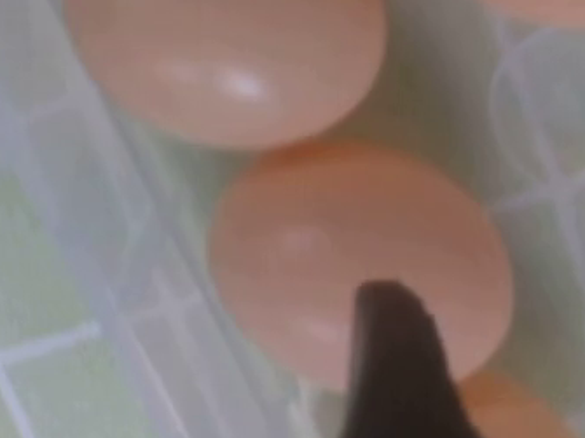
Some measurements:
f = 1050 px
- Which has more distance from the camera: the surface at 185,246 or the surface at 379,234?
(A) the surface at 185,246 (B) the surface at 379,234
- (A)
- Say the depth of the surface at 180,239.
(A) 409 mm (B) 214 mm
- (B)
- Tell me the distance from the viewpoint to the surface at 93,4.
(A) 166 mm (B) 83 mm
- (A)
